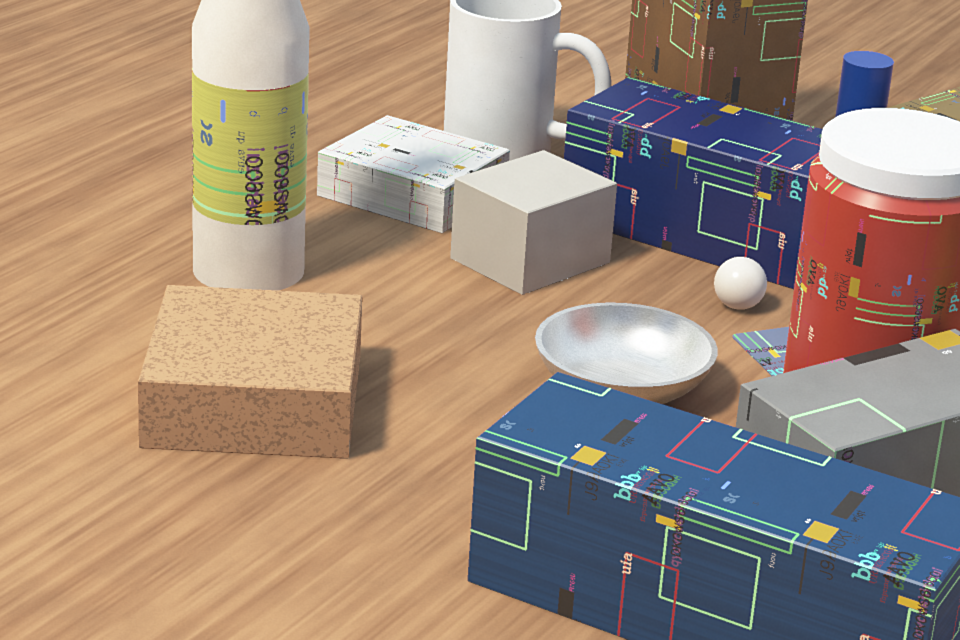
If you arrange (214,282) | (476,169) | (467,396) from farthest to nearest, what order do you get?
(476,169) > (214,282) > (467,396)

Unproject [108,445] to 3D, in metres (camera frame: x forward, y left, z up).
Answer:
(1.034, 0.172, -0.058)

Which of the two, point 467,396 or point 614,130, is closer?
point 467,396

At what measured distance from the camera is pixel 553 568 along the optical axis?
0.92m

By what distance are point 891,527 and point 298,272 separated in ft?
1.41

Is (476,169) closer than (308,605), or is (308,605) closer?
(308,605)

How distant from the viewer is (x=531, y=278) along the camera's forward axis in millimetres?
1200

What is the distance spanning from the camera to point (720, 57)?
4.245 feet

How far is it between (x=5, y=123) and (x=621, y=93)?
38.3cm

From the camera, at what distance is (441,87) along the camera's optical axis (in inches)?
58.00

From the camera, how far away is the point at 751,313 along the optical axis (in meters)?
1.20

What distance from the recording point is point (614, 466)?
90.1 cm

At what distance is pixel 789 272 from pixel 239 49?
1.068 ft

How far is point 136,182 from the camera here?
1.31 metres

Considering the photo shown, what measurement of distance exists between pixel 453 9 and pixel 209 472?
0.41m

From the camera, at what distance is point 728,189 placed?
1.23 metres

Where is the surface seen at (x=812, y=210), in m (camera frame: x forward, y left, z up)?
(1.034, -0.154, 0.051)
